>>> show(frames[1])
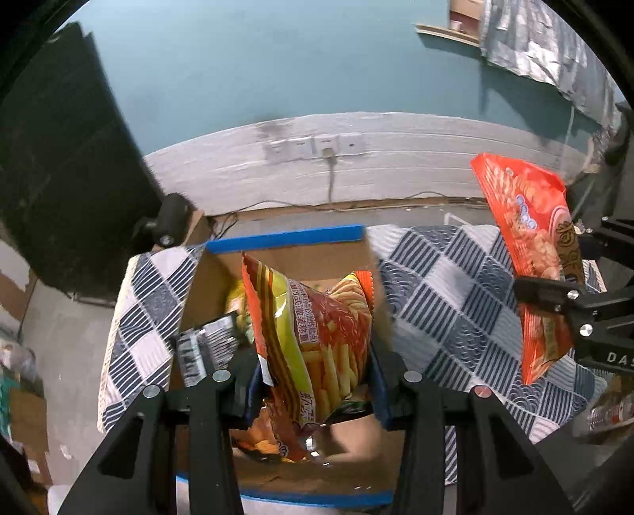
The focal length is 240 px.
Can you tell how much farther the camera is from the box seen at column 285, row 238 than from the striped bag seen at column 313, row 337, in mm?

231

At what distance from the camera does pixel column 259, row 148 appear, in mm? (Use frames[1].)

752

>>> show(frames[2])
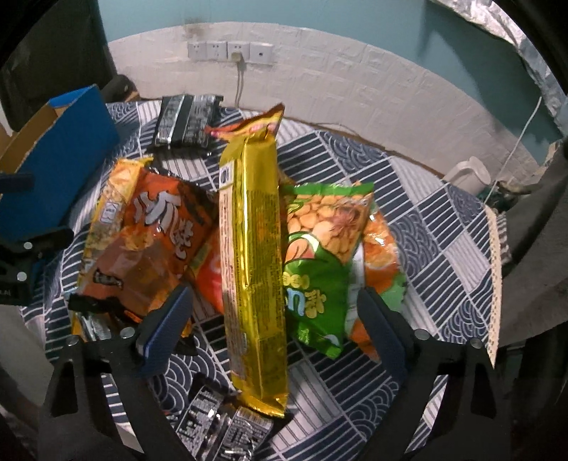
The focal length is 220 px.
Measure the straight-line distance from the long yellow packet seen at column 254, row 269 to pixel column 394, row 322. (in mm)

85

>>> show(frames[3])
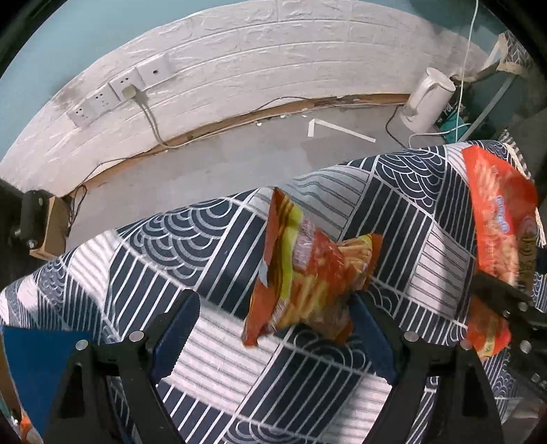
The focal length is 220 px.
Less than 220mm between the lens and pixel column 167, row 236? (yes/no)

yes

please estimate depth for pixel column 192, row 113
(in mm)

561

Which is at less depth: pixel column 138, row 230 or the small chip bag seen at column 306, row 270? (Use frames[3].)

small chip bag seen at column 306, row 270

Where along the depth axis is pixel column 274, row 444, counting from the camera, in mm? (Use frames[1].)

197

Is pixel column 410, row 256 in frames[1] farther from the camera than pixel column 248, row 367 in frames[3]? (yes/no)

yes

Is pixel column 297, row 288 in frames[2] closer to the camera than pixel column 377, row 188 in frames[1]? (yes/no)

yes

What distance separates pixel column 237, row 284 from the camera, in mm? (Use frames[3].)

140

